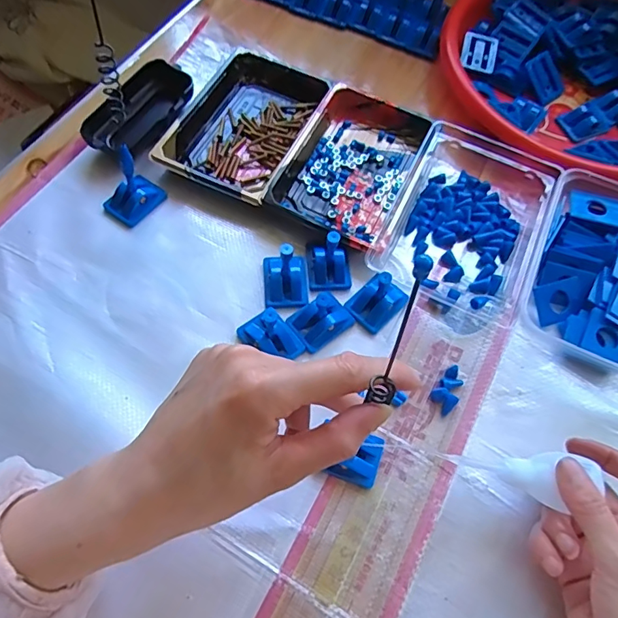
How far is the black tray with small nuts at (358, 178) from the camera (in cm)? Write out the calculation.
Endpoints: (380, 100), (316, 227)
Physical size ≈ 12.5 cm
Size in pixels = √((380 - 316)² + (227 - 100)²) = 142 px
Focal length ≈ 490 px
Depth = focal length × physical size / size in pixels = 490 × 12.5 / 142 = 43.1 cm
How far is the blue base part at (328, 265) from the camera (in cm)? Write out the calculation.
Endpoints: (331, 230), (331, 291)
Physical size ≈ 4.7 cm
Size in pixels = 291 - 230 = 61 px
Depth = focal length × physical size / size in pixels = 490 × 4.7 / 61 = 37.8 cm
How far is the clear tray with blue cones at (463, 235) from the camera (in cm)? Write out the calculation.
Endpoints: (509, 149), (431, 305)
Physical size ≈ 14.7 cm
Size in pixels = √((509 - 431)² + (305 - 149)²) = 174 px
Depth = focal length × physical size / size in pixels = 490 × 14.7 / 174 = 41.4 cm
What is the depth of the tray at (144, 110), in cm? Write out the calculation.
Endpoints: (94, 149), (179, 69)
Physical size ≈ 10.7 cm
Size in pixels = √((179 - 94)² + (149 - 69)²) = 117 px
Depth = focal length × physical size / size in pixels = 490 × 10.7 / 117 = 44.8 cm
